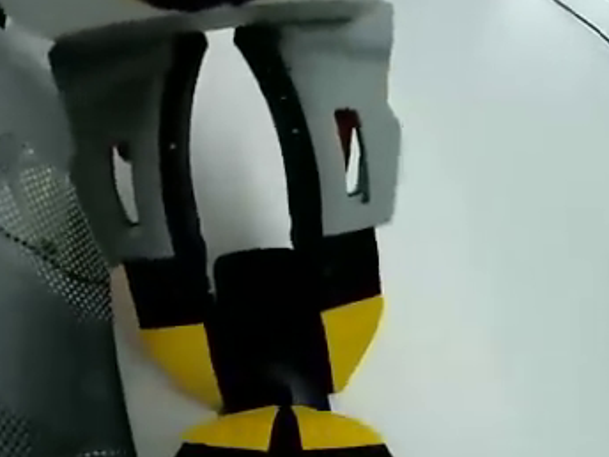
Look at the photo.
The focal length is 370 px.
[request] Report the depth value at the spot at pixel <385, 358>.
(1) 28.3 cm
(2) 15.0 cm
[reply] 2
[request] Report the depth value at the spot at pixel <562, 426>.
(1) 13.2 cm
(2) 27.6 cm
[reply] 1
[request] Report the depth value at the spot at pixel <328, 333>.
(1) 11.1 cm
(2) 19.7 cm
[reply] 1
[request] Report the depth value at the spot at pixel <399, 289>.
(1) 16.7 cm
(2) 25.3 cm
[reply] 1
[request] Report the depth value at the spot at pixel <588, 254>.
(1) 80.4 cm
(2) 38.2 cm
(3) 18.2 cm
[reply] 3
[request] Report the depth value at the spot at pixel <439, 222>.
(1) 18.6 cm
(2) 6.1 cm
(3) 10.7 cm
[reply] 1
